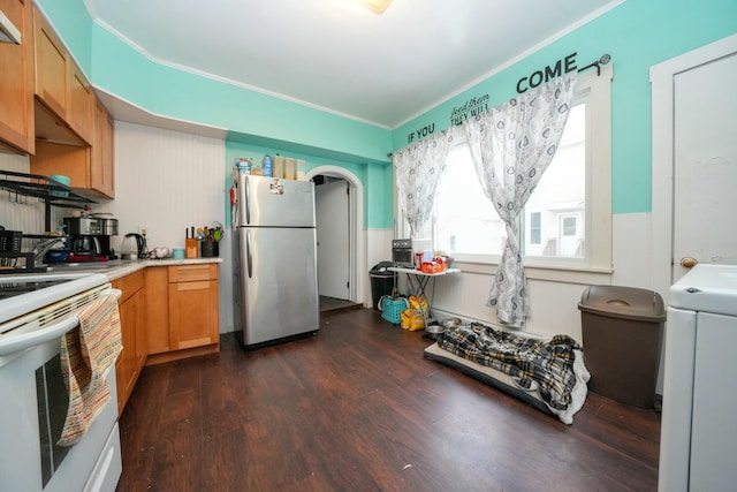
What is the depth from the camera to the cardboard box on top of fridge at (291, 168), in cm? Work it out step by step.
Edge pixels: (290, 158), (290, 179)
Real span across the view ≈ 23.7 cm
Span in pixels = 179 − 158 = 21 px
Focal length ≈ 260 px
Distance = focal length × real span / span in pixels = 260 × 23.7 / 21 = 293.4 cm
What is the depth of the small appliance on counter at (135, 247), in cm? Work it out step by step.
Edge pixels: (121, 247), (147, 247)
Real span across the view ≈ 24.4 cm
Span in pixels = 147 − 121 = 26 px
Distance = focal length × real span / span in pixels = 260 × 24.4 / 26 = 244.0 cm
